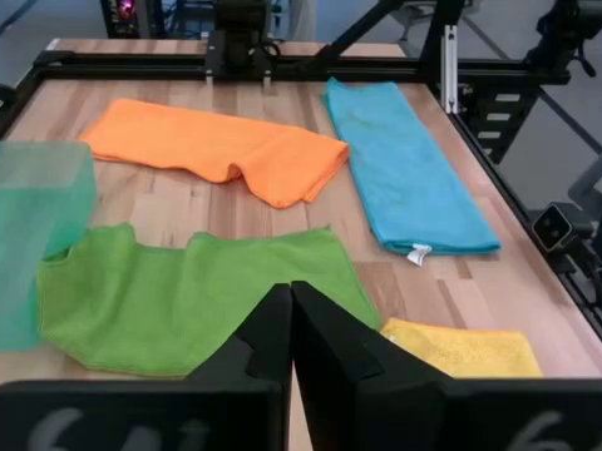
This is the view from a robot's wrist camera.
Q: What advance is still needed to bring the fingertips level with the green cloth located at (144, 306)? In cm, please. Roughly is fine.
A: 26 centimetres.
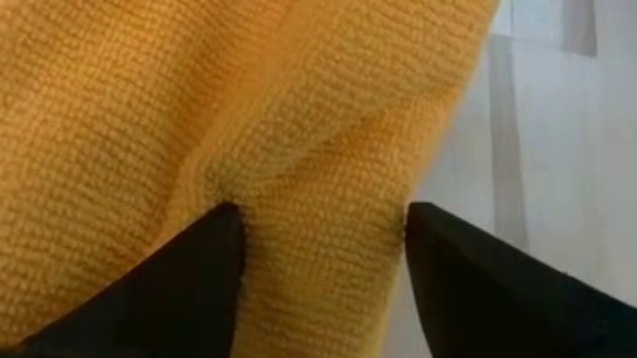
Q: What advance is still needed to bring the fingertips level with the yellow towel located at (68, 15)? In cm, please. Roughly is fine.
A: 2 centimetres.
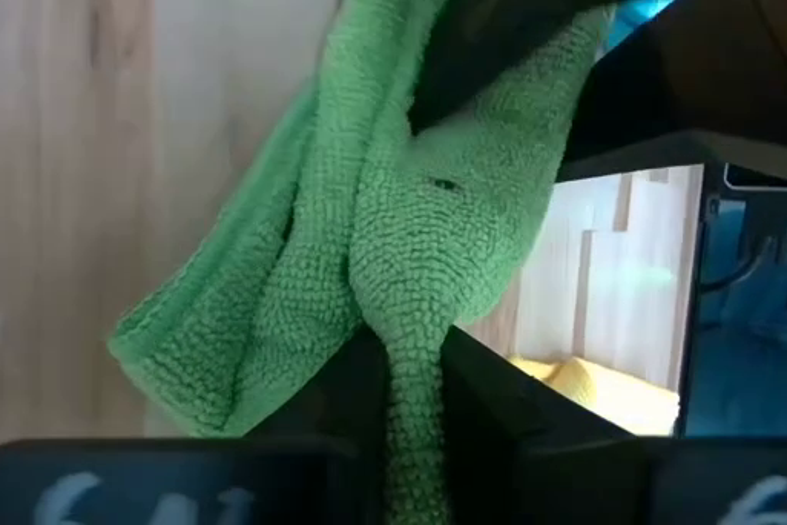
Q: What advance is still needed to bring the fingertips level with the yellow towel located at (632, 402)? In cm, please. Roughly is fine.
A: 10 centimetres.
